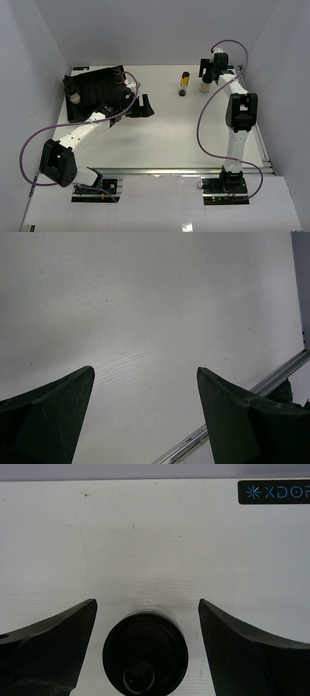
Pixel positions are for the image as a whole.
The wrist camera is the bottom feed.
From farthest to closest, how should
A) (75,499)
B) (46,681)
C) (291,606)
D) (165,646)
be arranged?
(75,499) → (291,606) → (165,646) → (46,681)

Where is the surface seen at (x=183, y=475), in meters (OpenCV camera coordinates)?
(0.038, -0.145, 0.254)

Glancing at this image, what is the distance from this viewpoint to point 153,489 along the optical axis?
25.7cm

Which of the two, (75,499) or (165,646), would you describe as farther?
(75,499)

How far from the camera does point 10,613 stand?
9.83 inches

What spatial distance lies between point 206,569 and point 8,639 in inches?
8.55

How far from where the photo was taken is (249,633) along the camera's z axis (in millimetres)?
82

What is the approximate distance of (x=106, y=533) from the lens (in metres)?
0.254

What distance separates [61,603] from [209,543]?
209mm

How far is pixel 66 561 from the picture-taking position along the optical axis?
25.3 cm

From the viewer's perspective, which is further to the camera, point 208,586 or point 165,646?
point 208,586

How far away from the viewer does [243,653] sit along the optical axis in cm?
7.7

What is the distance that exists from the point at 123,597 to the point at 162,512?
0.125 meters

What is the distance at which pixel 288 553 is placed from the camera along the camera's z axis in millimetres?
244

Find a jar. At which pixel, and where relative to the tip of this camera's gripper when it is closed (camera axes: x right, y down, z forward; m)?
(145,655), offset (0.000, 0.032, -0.023)

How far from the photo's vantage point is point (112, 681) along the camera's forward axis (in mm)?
132

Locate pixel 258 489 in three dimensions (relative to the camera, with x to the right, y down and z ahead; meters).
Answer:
(0.140, -0.127, 0.253)

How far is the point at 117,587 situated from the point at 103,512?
104 millimetres
